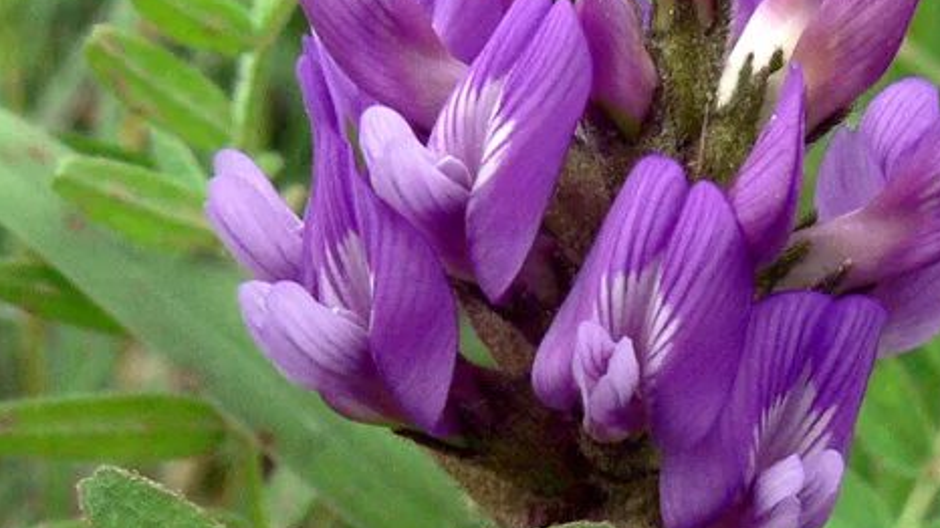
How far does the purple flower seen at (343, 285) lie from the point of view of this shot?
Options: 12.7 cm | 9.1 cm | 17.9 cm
12.7 cm
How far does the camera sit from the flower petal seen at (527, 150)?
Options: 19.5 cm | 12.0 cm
12.0 cm
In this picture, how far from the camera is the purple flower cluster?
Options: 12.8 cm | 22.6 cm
12.8 cm
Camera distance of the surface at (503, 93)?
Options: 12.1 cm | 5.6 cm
12.1 cm
